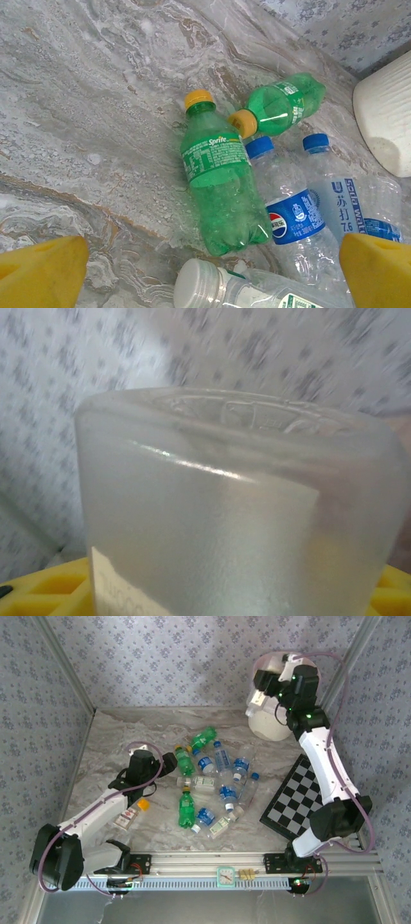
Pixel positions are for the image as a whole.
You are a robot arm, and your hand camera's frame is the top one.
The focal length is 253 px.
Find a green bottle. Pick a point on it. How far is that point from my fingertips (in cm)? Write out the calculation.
Where the fingertips would meet: at (212, 248), depth ≈ 9.3 cm
Green bottle: at (222, 186), depth ≈ 21.1 cm
Ahead = object depth − fingertip depth = 21.1 − 9.3 = 11.8 cm
Right of the fingertips ≈ 1.0 cm
Down from the fingertips ≈ -0.8 cm
Straight-line distance = √(ahead² + right² + down²) = √(11.8² + 1.0² + (-0.8)²) = 11.9 cm
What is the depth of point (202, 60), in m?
0.319
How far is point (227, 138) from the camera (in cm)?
22.4
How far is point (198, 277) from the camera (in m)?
0.185
